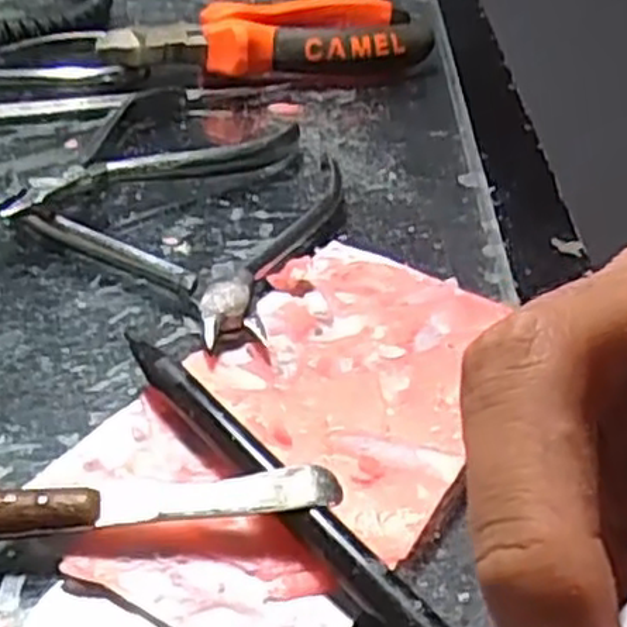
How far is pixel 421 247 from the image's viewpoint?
30.4 centimetres

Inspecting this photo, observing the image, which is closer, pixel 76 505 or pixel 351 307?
pixel 76 505

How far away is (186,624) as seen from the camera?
17.1cm

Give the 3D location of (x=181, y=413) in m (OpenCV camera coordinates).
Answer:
(-0.031, 0.023, 0.211)

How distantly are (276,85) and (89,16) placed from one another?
109 mm

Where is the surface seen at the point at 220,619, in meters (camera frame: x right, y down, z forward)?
(-0.018, 0.058, 0.173)

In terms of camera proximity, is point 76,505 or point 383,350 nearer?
point 76,505

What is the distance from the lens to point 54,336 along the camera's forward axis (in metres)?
0.245

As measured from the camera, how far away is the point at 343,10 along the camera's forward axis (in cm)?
44.4

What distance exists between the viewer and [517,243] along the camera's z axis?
318 millimetres

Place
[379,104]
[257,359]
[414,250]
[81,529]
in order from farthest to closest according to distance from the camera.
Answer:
[379,104] > [414,250] > [257,359] > [81,529]

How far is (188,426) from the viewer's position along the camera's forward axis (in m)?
0.211

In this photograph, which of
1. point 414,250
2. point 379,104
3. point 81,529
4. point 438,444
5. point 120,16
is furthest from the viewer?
point 120,16

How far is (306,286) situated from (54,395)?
81 mm

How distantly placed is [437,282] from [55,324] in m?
0.113

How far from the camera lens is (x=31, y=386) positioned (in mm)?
227

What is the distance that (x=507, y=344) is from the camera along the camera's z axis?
11.8 cm

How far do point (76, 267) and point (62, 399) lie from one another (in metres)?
0.058

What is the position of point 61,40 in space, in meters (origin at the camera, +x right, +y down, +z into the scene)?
(-0.111, -0.120, 0.400)

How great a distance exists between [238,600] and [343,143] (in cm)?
22.8

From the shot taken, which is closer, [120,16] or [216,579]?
[216,579]

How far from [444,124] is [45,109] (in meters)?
0.162

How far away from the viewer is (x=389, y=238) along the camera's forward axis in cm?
30.6
